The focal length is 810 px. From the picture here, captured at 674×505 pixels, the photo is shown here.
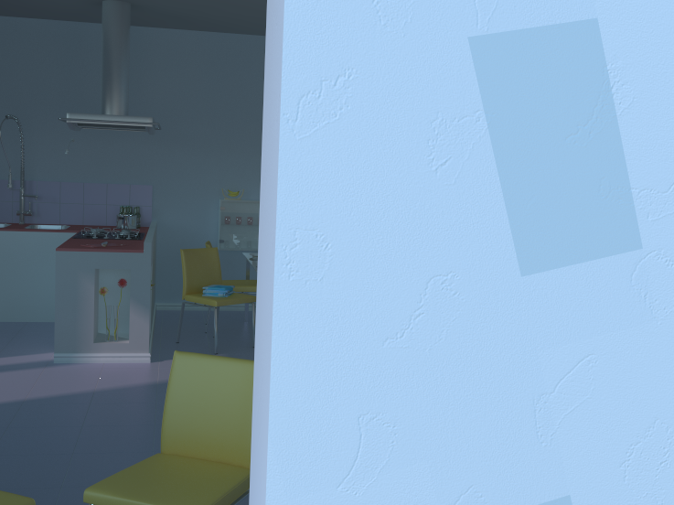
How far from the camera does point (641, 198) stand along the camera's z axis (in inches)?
43.7

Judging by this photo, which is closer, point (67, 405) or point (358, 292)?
point (358, 292)

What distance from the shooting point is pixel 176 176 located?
7233 millimetres

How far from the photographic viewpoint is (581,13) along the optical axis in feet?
3.49

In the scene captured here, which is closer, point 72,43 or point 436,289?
point 436,289

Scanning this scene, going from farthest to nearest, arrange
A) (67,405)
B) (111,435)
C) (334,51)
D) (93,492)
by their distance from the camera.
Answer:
1. (67,405)
2. (111,435)
3. (93,492)
4. (334,51)

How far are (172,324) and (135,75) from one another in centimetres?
221

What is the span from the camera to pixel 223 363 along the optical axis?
2.67 m

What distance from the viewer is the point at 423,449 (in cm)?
108

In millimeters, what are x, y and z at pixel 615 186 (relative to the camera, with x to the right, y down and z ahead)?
(378, -90, 1099)

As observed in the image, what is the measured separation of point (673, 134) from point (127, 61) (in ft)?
18.0

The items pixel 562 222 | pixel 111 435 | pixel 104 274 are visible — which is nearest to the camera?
pixel 562 222

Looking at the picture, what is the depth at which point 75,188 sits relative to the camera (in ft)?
23.2

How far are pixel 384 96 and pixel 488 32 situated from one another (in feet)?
0.53

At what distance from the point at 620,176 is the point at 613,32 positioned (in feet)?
0.63

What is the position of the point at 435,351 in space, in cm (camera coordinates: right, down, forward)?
(13, 13, 107)

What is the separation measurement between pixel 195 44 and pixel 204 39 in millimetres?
91

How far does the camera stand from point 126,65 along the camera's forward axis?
6.03 m

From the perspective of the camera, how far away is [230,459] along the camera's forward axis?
263 centimetres

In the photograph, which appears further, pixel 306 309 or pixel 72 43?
pixel 72 43

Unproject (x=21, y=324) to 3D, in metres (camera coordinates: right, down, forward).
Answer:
(-2.51, 0.57, 6.44)

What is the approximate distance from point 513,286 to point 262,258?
353 millimetres

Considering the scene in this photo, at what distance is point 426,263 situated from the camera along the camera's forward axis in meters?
1.06
